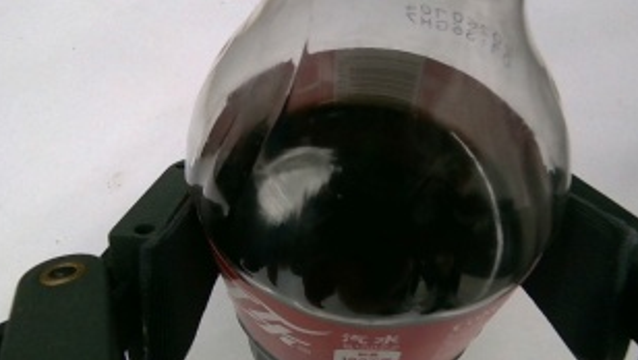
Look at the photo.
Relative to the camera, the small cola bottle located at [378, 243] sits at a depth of 2.6 inches.
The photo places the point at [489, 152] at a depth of 2.5 inches.
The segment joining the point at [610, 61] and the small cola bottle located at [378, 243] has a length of 12.1 inches.
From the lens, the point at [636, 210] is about 8.9 inches away.
